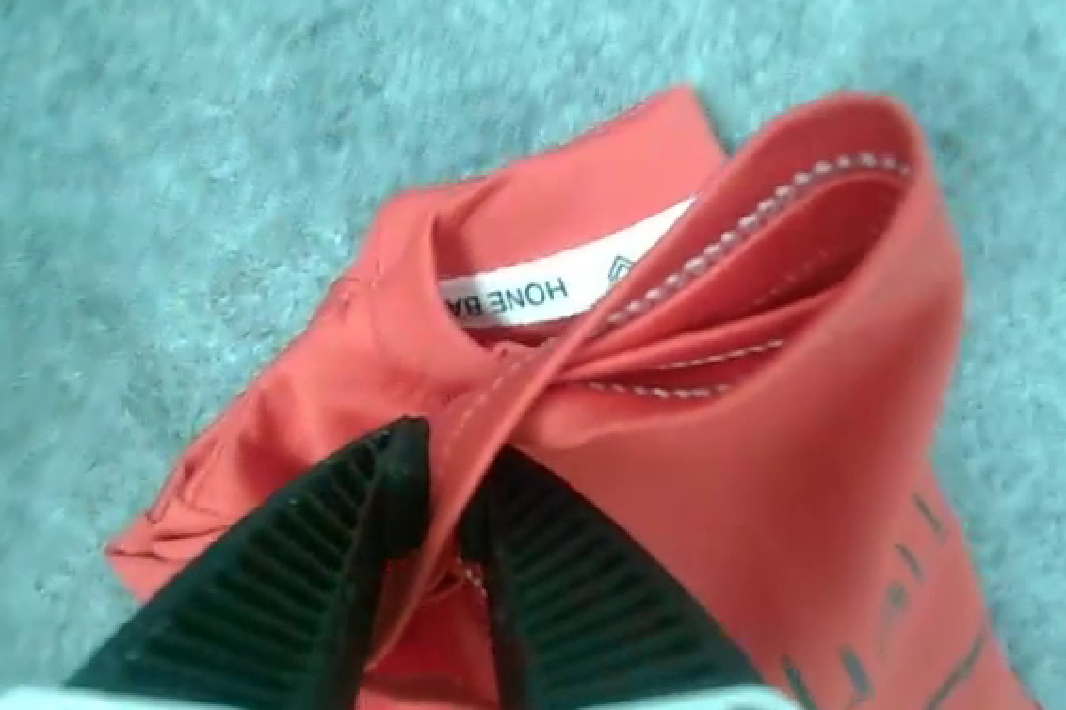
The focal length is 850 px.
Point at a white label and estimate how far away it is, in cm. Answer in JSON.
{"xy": [539, 290], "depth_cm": 13.7}
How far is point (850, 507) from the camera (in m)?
0.144
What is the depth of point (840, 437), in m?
0.141
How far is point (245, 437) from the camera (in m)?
0.146
